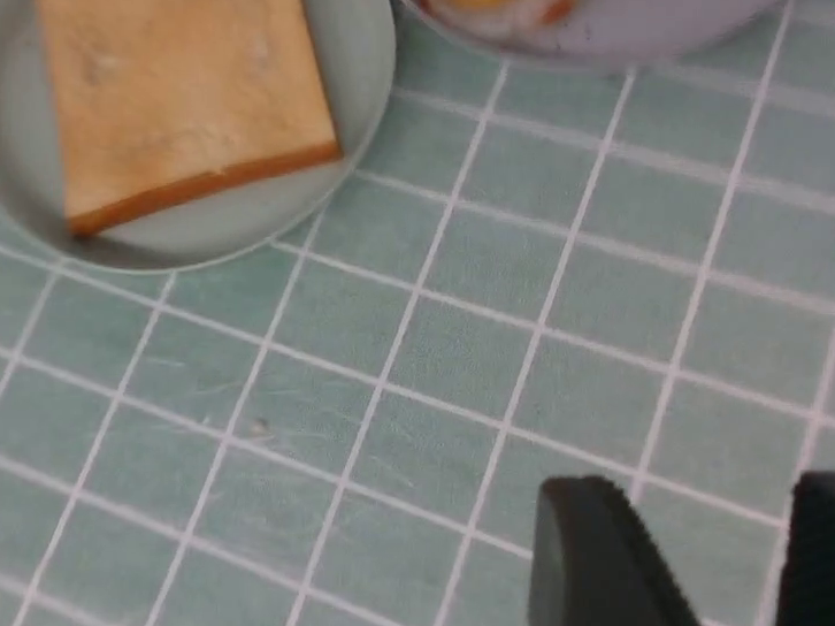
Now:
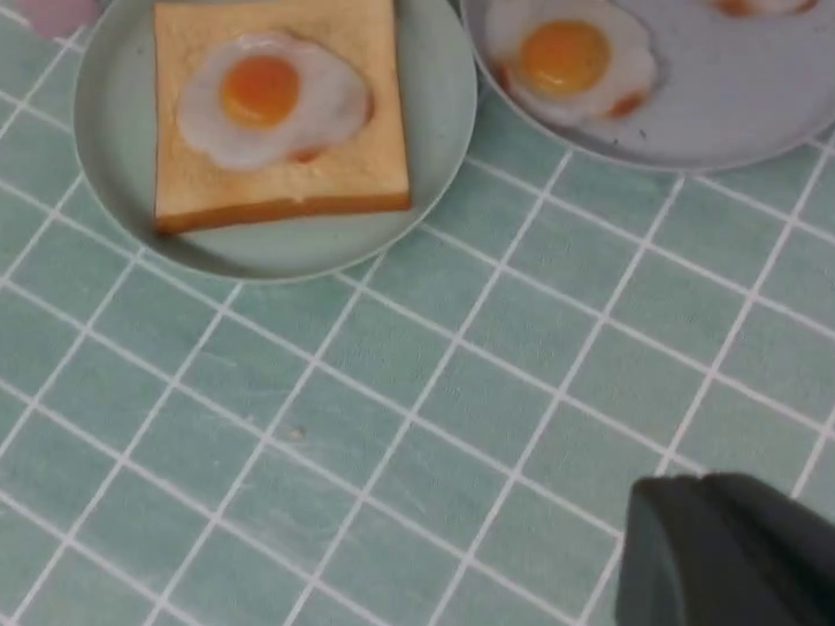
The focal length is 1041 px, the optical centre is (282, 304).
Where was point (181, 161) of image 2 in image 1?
[87, 154]
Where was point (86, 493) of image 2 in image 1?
[43, 537]
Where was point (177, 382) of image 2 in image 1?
[122, 395]
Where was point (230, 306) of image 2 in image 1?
[166, 301]
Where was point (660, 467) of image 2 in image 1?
[665, 390]
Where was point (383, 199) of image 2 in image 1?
[310, 152]
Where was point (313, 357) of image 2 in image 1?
[264, 339]
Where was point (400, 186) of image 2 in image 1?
[326, 135]
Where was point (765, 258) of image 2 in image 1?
[739, 139]
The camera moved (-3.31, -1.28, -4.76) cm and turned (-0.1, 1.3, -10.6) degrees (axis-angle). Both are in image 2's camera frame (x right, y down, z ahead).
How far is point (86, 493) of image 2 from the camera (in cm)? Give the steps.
Same point in image 1: (43, 537)
Lens distortion: small
Without the rotation = (43, 537) rotated by (0.1, -1.3, 10.6) degrees = (-21, 486)
Disparity in x = -21 - 86 = -107 px
Pixels from centre = -21 - 282 = -303 px
Depth = (focal length * move right - pixels from centre * move ahead) / disparity = (1041 * (-3.31) - (-303) * (-4.76)) / (-107) = (-3445.71 - 1442.28) / (-107) = -4887.99 / (-107) = 45.7 cm
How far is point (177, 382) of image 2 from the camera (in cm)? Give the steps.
Same point in image 1: (122, 395)
Lens distortion: small
Without the rotation = (122, 395) rotated by (0.1, -1.3, 10.6) degrees = (84, 360)
Disparity in x = 84 - 177 = -93 px
Pixels from centre = 84 - 282 = -198 px
Depth = (focal length * move right - pixels from centre * move ahead) / disparity = (1041 * (-3.31) - (-198) * (-4.76)) / (-93) = (-3445.71 - 942.48) / (-93) = -4388.19 / (-93) = 47.2 cm
